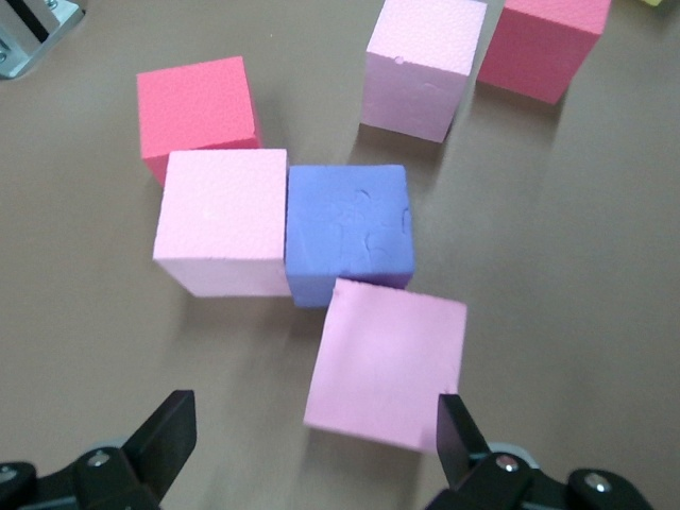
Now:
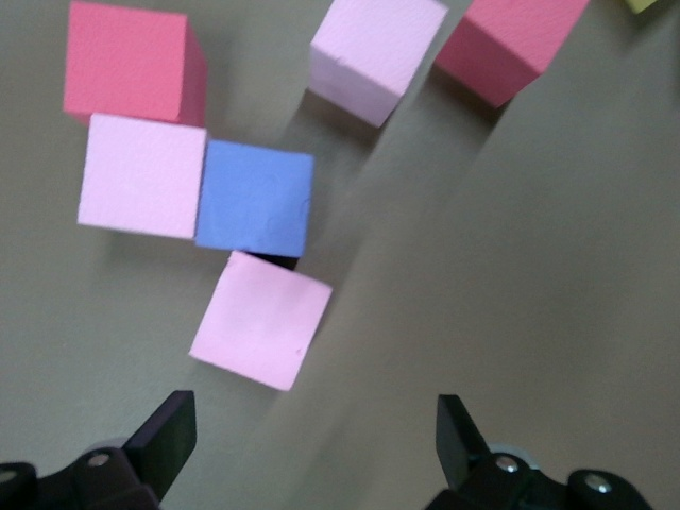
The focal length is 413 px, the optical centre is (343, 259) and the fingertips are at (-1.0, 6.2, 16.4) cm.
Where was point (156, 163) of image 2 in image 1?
[237, 186]
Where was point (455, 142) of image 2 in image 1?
[523, 142]
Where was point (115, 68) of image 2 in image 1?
[188, 111]
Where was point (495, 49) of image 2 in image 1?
[543, 31]
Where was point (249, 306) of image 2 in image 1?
[369, 343]
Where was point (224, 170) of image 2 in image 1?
[309, 192]
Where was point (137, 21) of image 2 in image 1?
[198, 71]
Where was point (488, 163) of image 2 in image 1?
[565, 153]
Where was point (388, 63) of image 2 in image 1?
[445, 52]
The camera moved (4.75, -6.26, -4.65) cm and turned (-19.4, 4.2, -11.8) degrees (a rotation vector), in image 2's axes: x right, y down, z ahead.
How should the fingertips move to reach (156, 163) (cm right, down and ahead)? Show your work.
In image 1: (237, 186)
Lens distortion: small
Without the rotation = (237, 186) rotated by (19.4, -4.2, 11.8) degrees = (223, -5)
Disparity in y = -5 − 163 = -168 px
Pixels from centre = -5 − 259 = -264 px
Depth = (focal length × move down − pixels from centre × move ahead) / disparity = (413 × (-6.26) − (-264) × (-4.65)) / (-168) = (-2585.38 − 1227.6) / (-168) = -3812.98 / (-168) = 22.7 cm
Right of the camera = (x − centre x) × depth / focal length = (156 − 343) × 22.7 / 413 = -10.3 cm
Down from the camera = (y − centre y) × depth / focal length = (163 − 259) × 22.7 / 413 = -5.3 cm
Offset = (right, down, depth) − fingertips = (-10.3, -5.3, 22.7) − (-1.0, 6.2, 16.4) = (-9.3, -11.5, 6.3) cm
Between the fingers? no
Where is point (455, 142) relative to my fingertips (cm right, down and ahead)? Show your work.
In image 1: (523, 142)
Lens distortion: small
Without the rotation = (523, 142) rotated by (19.4, -4.2, 11.8) degrees = (550, 21)
Disparity in y = 21 − 142 = -121 px
Pixels from centre = 21 − 259 = -238 px
Depth = (focal length × move down − pixels from centre × move ahead) / disparity = (413 × (-6.26) − (-238) × (-4.65)) / (-121) = (-2585.38 − 1106.7) / (-121) = -3692.08 / (-121) = 30.5 cm
Right of the camera = (x − centre x) × depth / focal length = (455 − 343) × 30.5 / 413 = 8.3 cm
Down from the camera = (y − centre y) × depth / focal length = (142 − 259) × 30.5 / 413 = -8.6 cm
Offset = (right, down, depth) − fingertips = (8.3, -8.6, 30.5) − (-1.0, 6.2, 16.4) = (9.3, -14.8, 14.1) cm
Between the fingers? no
